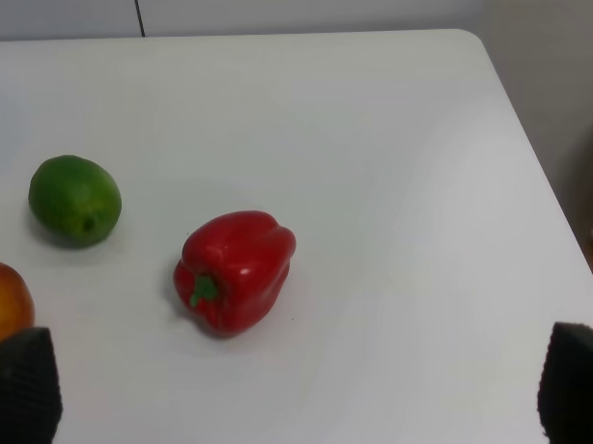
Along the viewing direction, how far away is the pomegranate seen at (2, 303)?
14.2 inches
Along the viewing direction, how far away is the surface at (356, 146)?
21.6 inches
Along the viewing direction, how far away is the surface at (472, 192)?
20.1 inches
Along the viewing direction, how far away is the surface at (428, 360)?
15.8 inches
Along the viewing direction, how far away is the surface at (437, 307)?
17.0 inches
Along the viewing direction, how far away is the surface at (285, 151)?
21.3 inches
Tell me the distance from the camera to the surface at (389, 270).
17.8 inches
